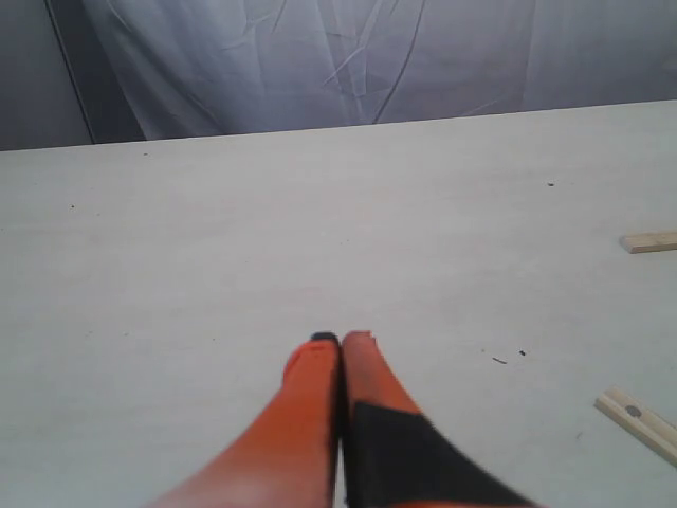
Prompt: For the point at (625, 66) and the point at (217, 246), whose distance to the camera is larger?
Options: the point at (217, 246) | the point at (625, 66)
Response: the point at (625, 66)

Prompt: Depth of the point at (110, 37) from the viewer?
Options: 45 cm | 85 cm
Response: 85 cm

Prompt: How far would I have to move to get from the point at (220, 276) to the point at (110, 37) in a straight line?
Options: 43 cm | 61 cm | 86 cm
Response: 61 cm

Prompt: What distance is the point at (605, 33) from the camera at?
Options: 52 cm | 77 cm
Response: 77 cm

